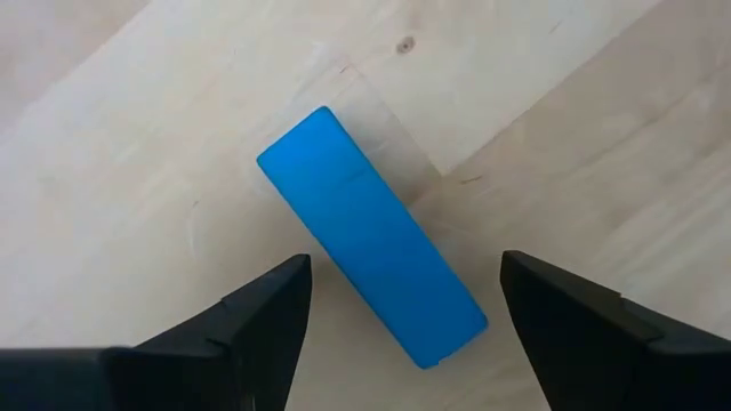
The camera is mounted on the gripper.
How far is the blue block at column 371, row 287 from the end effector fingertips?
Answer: 0.6 inches
